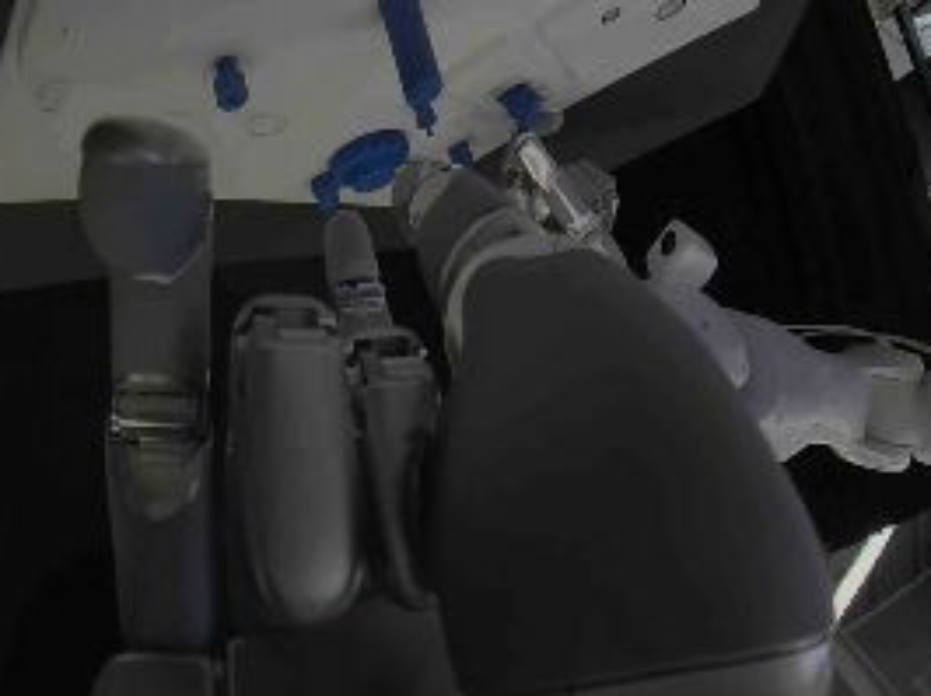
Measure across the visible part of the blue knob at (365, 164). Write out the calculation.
True span ≈ 7.7 cm
Endpoints: (313, 191), (407, 144)
Apparent span = sqrt((407 - 313)^2 + (191 - 144)^2) = 105 px
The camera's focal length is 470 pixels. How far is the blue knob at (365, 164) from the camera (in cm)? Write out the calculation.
Depth = focal length * true span / apparent span = 470 * 7.7 / 105 = 34.5 cm
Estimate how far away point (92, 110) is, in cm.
16.0
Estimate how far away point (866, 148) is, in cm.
108.5
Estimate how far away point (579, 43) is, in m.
0.28
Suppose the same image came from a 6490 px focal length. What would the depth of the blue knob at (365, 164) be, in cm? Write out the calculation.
Depth = focal length * true span / apparent span = 6490 * 7.7 / 105 = 475.9 cm
